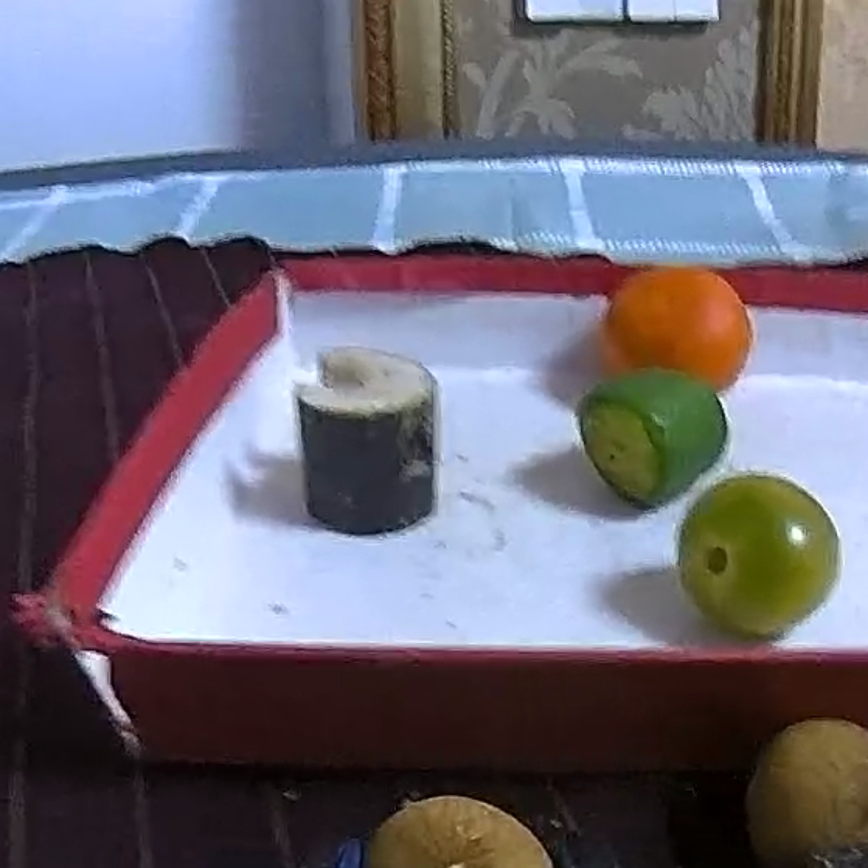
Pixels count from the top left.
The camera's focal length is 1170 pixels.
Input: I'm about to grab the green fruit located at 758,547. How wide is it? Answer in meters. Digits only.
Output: 0.033
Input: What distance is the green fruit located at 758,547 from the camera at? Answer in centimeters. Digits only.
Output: 22.6
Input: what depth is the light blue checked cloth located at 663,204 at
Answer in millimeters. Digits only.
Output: 528
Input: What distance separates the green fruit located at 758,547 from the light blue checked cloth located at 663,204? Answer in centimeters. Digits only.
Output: 34.9
